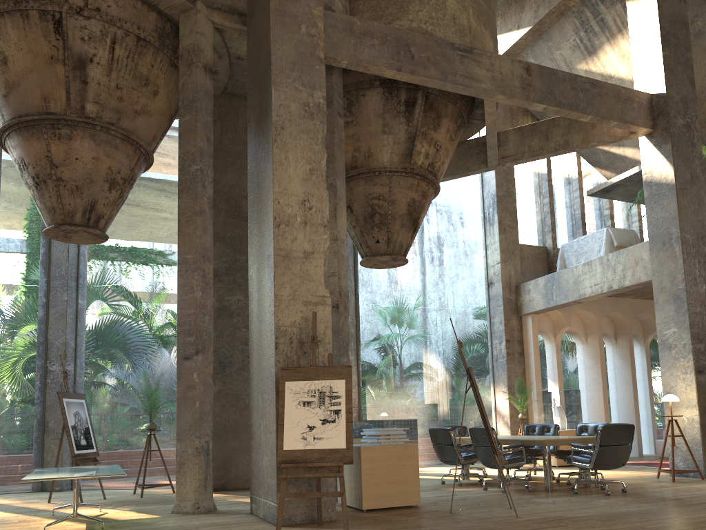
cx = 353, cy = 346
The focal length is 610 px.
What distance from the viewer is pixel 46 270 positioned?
35139mm

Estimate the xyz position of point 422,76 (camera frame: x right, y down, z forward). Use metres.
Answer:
(0.97, -3.74, 8.38)

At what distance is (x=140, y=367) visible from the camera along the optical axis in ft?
127

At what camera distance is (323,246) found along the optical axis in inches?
256

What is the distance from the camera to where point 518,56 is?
1411 centimetres

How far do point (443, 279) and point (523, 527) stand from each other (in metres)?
52.1

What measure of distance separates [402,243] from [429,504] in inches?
176

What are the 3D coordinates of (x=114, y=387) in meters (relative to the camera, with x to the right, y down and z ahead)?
(-16.37, 2.77, 41.52)

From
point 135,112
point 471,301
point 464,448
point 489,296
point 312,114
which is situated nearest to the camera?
point 312,114

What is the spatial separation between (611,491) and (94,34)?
8.76 meters

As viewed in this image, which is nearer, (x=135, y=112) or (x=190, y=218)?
(x=190, y=218)

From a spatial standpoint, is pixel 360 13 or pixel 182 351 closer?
pixel 182 351

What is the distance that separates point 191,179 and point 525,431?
6.79 metres

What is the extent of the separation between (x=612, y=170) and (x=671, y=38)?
161 inches

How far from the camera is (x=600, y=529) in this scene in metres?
5.29

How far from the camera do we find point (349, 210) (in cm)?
989

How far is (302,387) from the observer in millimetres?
5779

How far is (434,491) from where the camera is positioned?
8.52 m

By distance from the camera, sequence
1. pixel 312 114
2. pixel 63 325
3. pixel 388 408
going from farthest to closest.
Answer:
pixel 388 408 → pixel 63 325 → pixel 312 114

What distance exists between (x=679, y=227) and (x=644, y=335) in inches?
253

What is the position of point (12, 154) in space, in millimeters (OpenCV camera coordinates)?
(-4498, -2537, 8010)

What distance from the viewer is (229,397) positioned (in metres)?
9.74

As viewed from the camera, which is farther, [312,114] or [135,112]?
[135,112]
